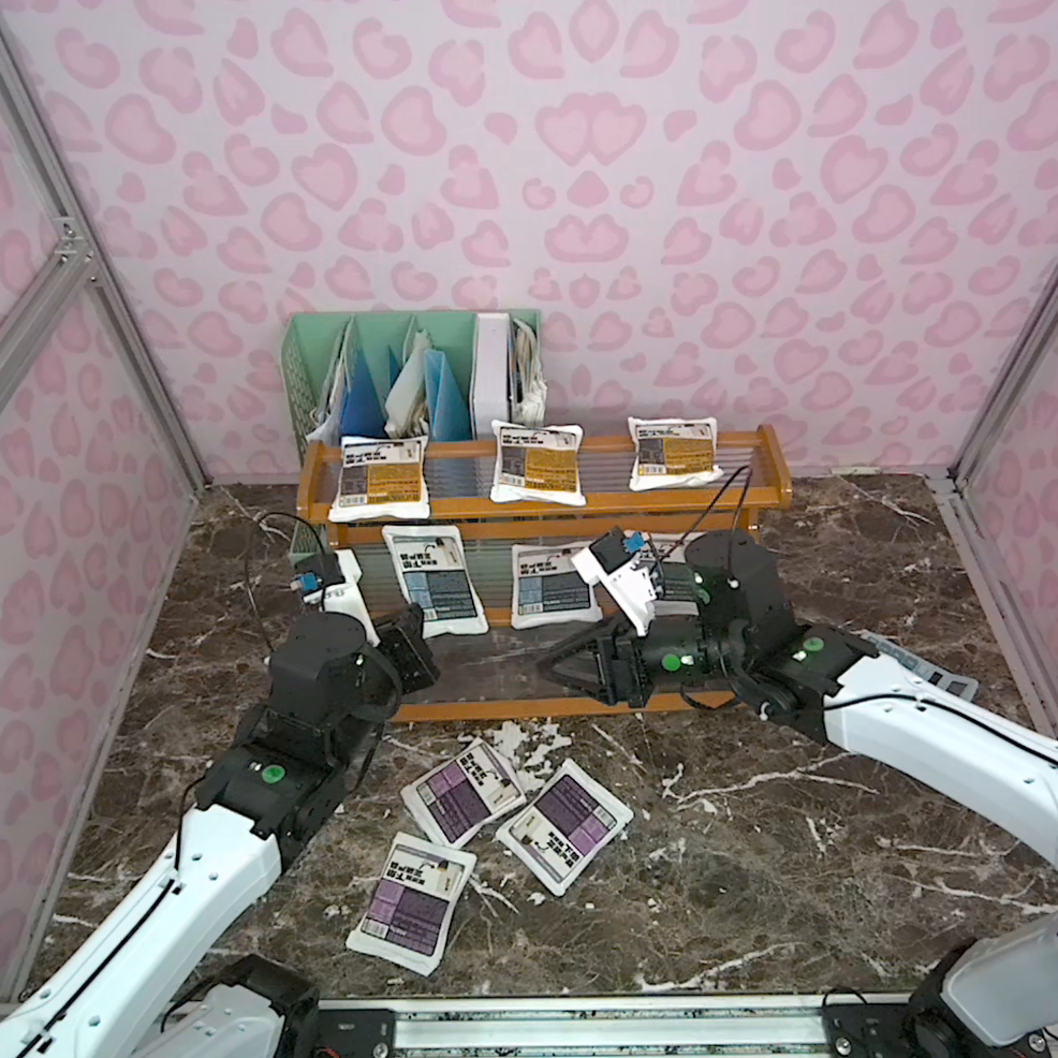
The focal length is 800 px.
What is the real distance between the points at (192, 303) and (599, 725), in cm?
75.2
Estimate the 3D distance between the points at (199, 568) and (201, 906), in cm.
73.4
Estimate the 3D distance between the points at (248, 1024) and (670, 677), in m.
0.426
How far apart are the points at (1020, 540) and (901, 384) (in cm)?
28.2
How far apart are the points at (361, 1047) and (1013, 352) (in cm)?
115.4
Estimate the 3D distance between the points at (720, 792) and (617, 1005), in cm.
25.1
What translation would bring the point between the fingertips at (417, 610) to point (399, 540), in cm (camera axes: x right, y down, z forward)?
-2.3, -6.9, 2.7
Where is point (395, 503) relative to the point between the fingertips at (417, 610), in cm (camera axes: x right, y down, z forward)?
-2.1, -10.5, -0.4
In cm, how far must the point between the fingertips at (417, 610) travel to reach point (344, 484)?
14.6
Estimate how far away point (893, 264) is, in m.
1.018
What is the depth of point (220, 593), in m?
1.104
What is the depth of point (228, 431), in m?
1.212
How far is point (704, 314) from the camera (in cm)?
107.3
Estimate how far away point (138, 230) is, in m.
0.968
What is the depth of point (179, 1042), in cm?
56.7
